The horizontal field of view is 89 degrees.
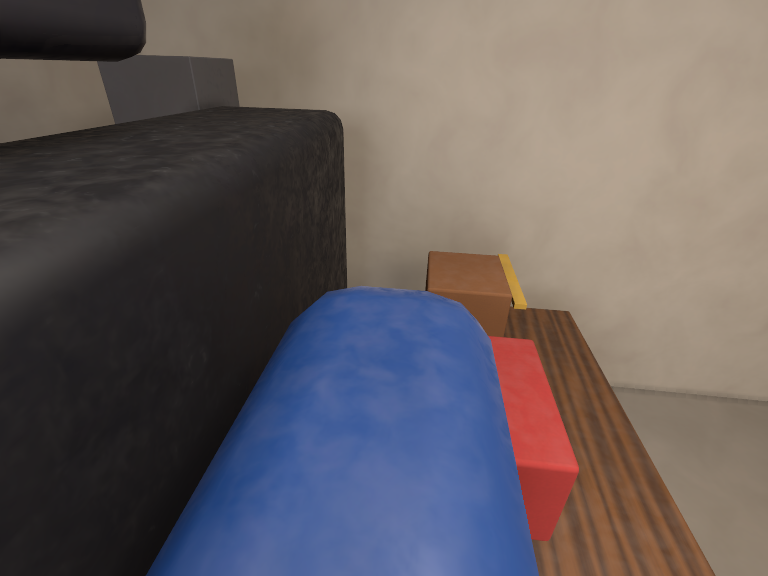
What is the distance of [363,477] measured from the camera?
328 mm

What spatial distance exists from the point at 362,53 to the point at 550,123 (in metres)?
0.943

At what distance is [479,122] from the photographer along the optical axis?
187.7 cm

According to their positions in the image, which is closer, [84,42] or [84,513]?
[84,513]

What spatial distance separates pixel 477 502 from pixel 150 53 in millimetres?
2394

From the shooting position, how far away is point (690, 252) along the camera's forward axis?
2.065 meters

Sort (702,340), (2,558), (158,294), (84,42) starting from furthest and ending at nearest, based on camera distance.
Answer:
(702,340)
(84,42)
(158,294)
(2,558)

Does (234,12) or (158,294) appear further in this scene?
(234,12)

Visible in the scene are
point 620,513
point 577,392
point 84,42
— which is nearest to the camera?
point 84,42

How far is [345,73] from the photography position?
6.042 feet

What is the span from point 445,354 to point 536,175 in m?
1.763

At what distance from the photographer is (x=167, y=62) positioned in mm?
1217

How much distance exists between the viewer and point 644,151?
1.856 m

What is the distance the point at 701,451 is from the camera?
2.124 metres

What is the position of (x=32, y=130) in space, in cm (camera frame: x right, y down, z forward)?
(-129.8, -58.2, 143.1)

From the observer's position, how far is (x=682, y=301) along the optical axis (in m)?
2.205

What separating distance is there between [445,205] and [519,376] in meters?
1.422

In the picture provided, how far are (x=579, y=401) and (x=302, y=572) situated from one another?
123.3cm

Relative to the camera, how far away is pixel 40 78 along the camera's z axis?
144.5 cm

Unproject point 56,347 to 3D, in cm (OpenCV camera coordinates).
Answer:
(-28.7, 5.2, 34.0)

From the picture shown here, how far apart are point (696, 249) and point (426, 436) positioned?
2360mm

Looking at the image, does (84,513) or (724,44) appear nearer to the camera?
(84,513)

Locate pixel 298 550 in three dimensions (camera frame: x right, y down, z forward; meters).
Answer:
(-0.061, 0.188, 0.277)
